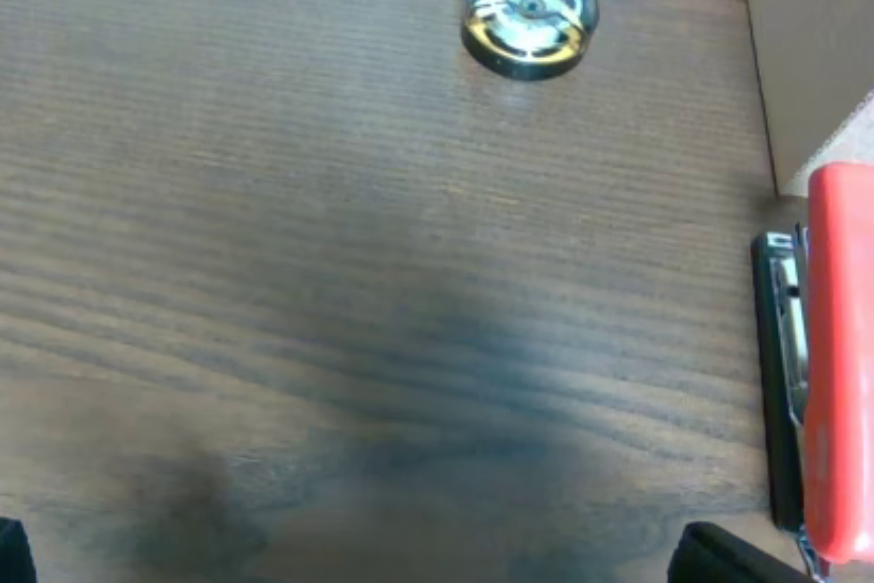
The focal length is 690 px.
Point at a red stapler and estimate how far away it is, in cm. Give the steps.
Position in the image: (838, 294)
Edge pixels: (829, 167), (860, 561)
Size in pixels = √((860 - 829)² + (561 - 167)²) = 395 px
Real size ≈ 9.7 cm
Depth = focal length × real size / size in pixels = 690 × 9.7 / 395 = 16.9 cm
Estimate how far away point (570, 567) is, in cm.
16.9
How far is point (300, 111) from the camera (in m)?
0.234
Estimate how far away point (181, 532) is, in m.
0.171
